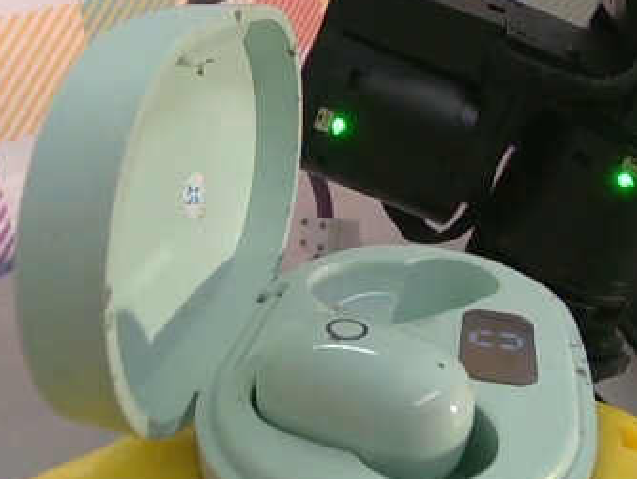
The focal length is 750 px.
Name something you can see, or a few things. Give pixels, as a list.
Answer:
- open pale green case (138, 210)

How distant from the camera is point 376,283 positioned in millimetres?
103

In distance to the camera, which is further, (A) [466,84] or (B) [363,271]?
(A) [466,84]

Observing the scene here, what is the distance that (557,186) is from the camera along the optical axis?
8.38 inches

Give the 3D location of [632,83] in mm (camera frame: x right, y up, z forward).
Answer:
(80, 40, 183)

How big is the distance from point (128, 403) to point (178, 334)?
0.071ft

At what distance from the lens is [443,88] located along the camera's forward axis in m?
0.210

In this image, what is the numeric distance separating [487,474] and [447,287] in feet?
0.138

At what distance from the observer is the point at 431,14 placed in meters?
0.202

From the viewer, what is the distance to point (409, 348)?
2.76 inches

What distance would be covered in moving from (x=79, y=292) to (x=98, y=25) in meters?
0.568

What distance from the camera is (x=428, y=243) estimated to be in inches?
9.69

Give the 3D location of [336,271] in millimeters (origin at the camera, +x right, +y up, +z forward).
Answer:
(3, -4, 101)

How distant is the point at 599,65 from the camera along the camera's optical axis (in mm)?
203

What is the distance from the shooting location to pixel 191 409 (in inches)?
3.06

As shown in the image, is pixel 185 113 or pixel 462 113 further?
pixel 462 113

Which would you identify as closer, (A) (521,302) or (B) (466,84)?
(A) (521,302)
